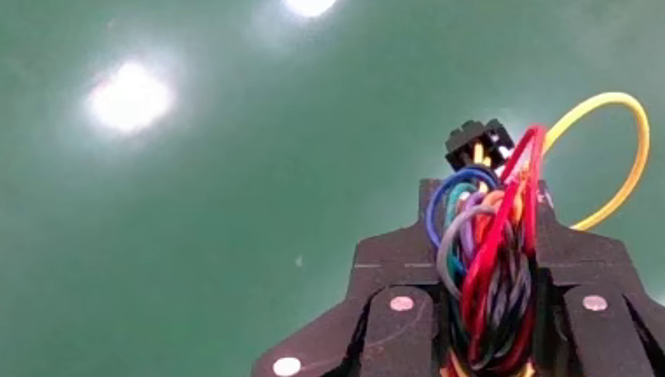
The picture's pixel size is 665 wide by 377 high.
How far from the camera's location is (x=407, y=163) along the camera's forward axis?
7.099 ft

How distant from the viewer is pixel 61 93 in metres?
1.660

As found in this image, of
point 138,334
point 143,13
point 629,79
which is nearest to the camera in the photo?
point 138,334

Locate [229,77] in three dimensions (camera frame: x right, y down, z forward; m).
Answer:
(-0.249, -0.276, 1.953)

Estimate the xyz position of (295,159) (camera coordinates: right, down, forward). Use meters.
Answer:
(-0.085, -0.071, 1.923)

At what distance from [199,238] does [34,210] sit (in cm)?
32.2

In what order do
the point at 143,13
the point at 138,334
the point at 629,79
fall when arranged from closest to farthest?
the point at 138,334, the point at 143,13, the point at 629,79

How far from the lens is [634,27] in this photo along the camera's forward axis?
3.866m

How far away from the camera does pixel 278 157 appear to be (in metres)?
1.893

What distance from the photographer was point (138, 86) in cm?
177.9

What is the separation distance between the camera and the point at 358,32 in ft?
7.827

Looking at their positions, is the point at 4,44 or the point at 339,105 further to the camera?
the point at 339,105

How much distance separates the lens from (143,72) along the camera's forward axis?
5.934 feet

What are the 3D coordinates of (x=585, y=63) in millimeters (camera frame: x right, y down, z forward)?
(1114, -550, 3245)

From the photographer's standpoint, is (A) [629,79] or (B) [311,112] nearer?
(B) [311,112]

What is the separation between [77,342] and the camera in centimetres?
138.6

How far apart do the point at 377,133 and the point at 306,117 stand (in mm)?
239

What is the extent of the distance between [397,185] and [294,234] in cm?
41.3

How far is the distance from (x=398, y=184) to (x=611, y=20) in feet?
7.255

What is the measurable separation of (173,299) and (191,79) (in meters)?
0.589

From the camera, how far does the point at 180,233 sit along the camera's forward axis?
1622mm

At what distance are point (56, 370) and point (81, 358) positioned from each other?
1.85 inches
